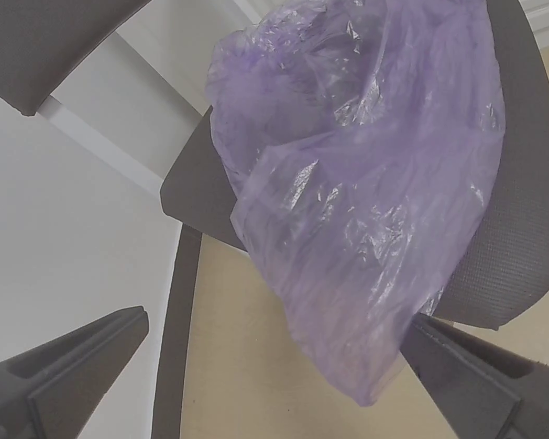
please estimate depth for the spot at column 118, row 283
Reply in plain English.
Along the camera's viewing axis, the spot at column 118, row 283 is 62.2 centimeters out.

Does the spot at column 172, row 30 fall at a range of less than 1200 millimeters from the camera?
yes

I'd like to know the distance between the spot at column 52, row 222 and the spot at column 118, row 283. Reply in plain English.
Taking depth into account, the spot at column 52, row 222 and the spot at column 118, row 283 are 21.9 centimeters apart.

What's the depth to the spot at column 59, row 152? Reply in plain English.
In this image, the depth of the spot at column 59, row 152 is roughly 54.4 centimeters.

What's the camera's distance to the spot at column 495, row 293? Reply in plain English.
The distance from the camera to the spot at column 495, row 293 is 10.0 centimeters.

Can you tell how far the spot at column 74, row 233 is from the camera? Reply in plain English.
Along the camera's viewing axis, the spot at column 74, row 233 is 54.9 centimeters out.

